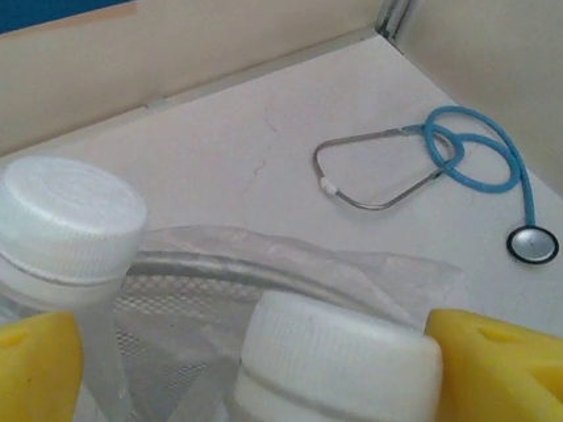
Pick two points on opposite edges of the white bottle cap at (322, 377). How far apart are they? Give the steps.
True span: about 3.3 cm
Edge pixels: (243, 354), (434, 410)
Apparent span = sqrt((434 - 243)^2 + (410 - 354)^2) = 199 px
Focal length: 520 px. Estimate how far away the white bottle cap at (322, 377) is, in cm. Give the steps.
Distance = focal length * true span / apparent span = 520 * 3.3 / 199 = 8.6 cm
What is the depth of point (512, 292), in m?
0.49
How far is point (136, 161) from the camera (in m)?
0.53
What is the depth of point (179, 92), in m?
0.63
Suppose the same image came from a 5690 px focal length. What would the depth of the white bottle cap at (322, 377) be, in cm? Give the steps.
Distance = focal length * true span / apparent span = 5690 * 3.3 / 199 = 94.4 cm
